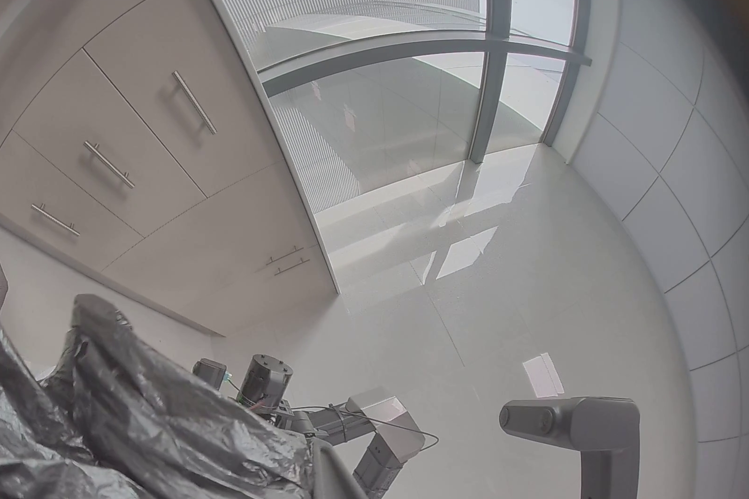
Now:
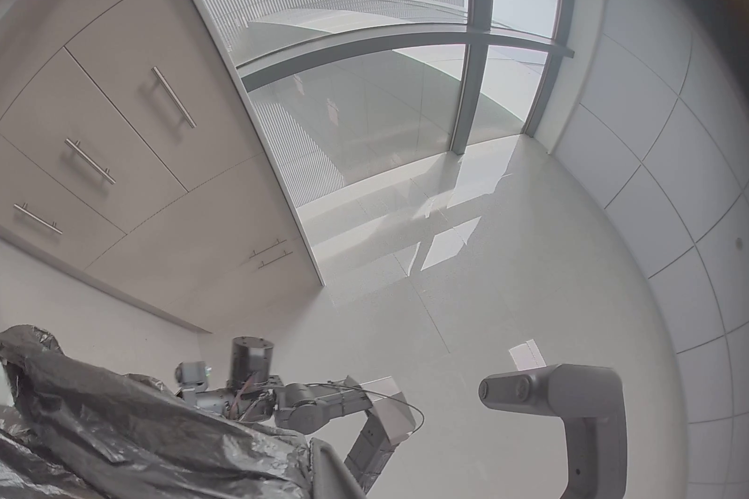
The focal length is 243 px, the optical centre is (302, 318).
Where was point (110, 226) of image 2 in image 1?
[128, 229]
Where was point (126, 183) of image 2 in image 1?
[145, 187]
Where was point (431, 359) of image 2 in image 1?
[444, 371]
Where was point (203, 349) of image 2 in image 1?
[216, 353]
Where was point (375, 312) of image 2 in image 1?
[389, 321]
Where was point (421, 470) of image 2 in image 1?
[430, 483]
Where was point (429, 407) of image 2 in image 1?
[441, 420]
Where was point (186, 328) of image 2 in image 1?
[199, 331]
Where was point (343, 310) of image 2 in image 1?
[358, 318]
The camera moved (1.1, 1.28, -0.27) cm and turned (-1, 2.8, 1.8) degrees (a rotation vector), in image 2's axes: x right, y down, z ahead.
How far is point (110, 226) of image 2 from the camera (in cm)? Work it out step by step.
In image 1: (128, 229)
Lens distortion: too large to triangulate
Depth by eye ≈ 53.2 cm
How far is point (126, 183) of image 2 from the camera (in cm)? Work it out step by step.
In image 1: (145, 187)
Lens distortion: too large to triangulate
Depth by eye ≈ 45.3 cm
